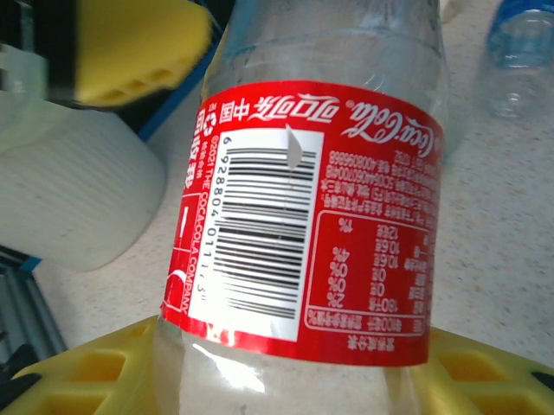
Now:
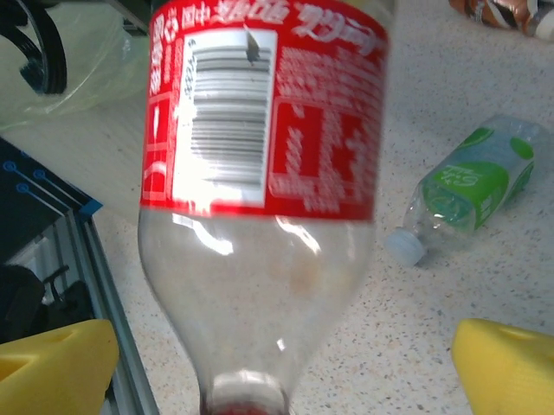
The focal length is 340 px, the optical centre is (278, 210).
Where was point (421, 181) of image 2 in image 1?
hidden
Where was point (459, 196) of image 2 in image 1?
hidden
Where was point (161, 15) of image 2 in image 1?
moved
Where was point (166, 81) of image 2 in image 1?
moved
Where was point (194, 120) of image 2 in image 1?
moved
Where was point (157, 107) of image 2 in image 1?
moved
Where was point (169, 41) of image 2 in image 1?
moved
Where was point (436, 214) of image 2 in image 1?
hidden
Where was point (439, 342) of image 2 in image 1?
hidden
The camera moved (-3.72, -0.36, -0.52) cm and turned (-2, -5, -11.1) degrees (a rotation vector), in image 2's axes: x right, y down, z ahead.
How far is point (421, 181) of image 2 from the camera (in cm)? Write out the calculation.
Match in image 1: hidden, so can't triangulate
Depth by eye ≈ 29.5 cm
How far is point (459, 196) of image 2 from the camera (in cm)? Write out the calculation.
Match in image 1: hidden, so can't triangulate
Depth by eye ≈ 27.2 cm
